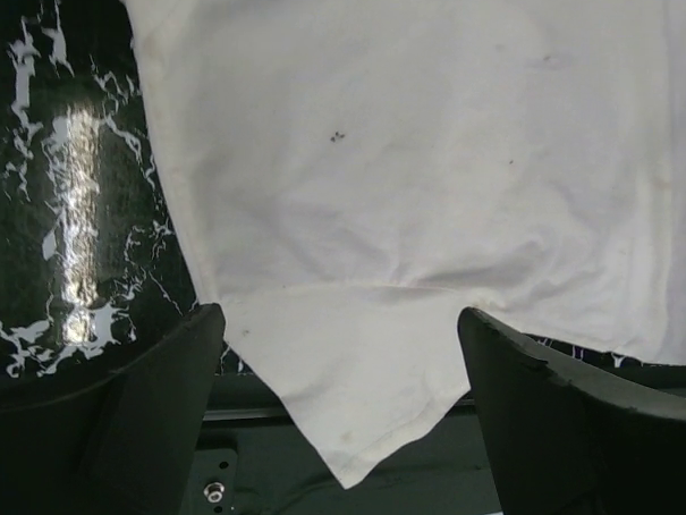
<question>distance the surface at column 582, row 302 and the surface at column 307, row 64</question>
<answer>approximately 31.7 centimeters</answer>
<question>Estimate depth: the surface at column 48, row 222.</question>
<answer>approximately 24.5 centimeters</answer>
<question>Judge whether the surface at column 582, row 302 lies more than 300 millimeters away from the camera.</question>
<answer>yep</answer>
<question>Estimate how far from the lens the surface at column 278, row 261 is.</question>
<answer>approximately 29.5 centimeters</answer>
